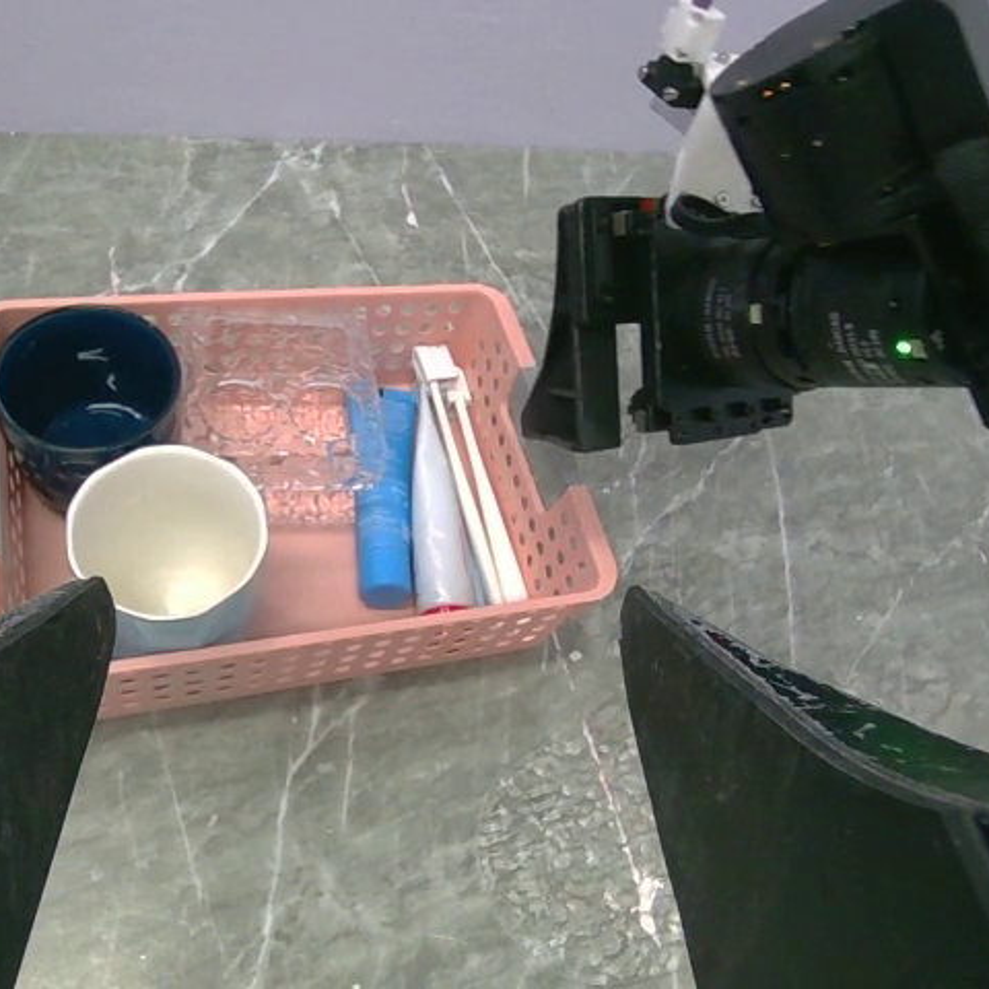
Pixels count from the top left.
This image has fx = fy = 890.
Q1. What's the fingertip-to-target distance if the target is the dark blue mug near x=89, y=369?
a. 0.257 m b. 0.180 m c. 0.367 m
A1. c

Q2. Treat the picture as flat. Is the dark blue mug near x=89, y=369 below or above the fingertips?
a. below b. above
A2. b

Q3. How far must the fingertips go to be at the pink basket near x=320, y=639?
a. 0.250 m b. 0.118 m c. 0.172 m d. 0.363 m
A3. a

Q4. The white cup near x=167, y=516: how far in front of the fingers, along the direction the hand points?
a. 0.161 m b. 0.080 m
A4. a

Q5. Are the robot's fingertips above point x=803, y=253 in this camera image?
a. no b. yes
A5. a

